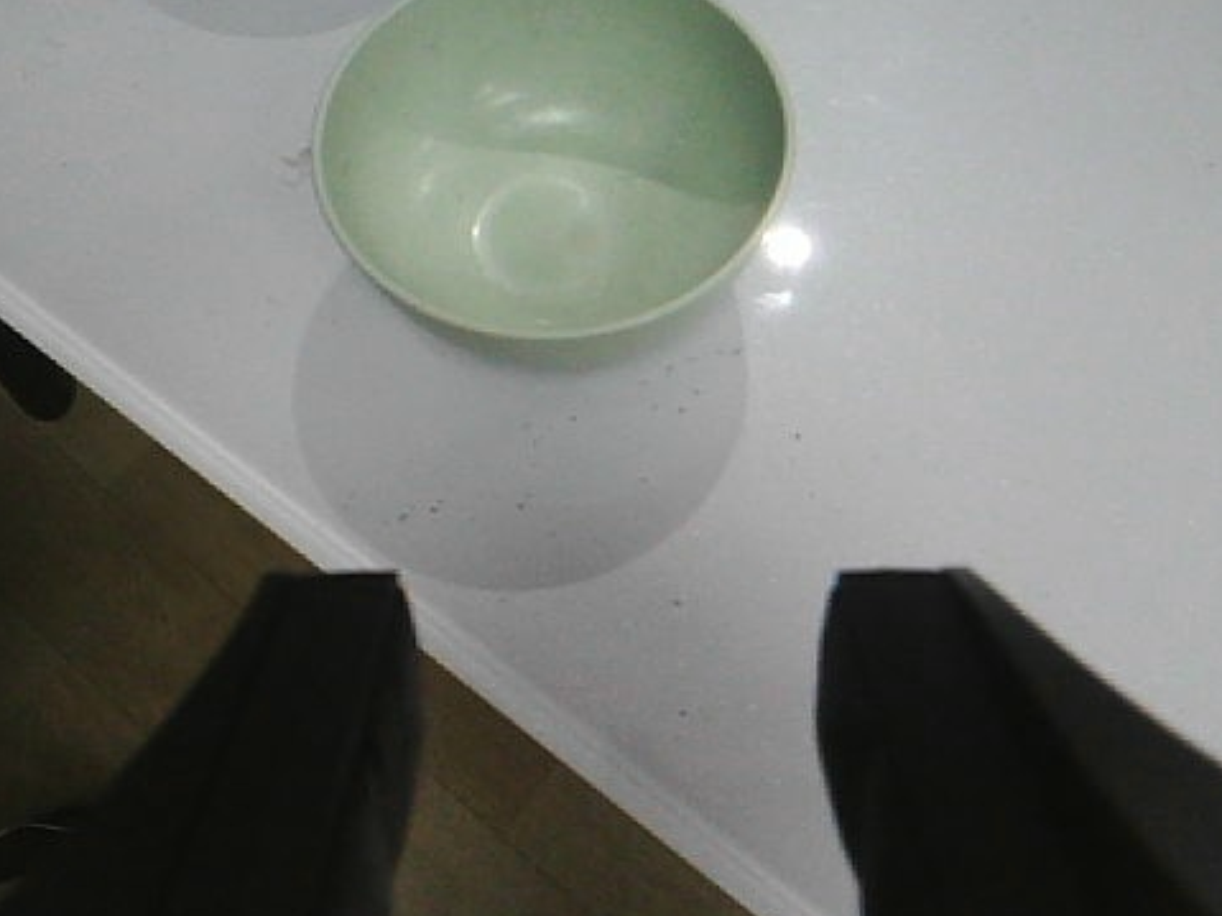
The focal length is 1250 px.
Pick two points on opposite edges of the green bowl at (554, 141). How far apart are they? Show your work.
True size ≈ 12.8 cm
Edge pixels: (315, 147), (787, 147)
Apparent size = 787 - 315 = 472 px
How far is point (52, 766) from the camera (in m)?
1.044
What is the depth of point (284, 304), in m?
0.391
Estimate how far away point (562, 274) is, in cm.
38.4
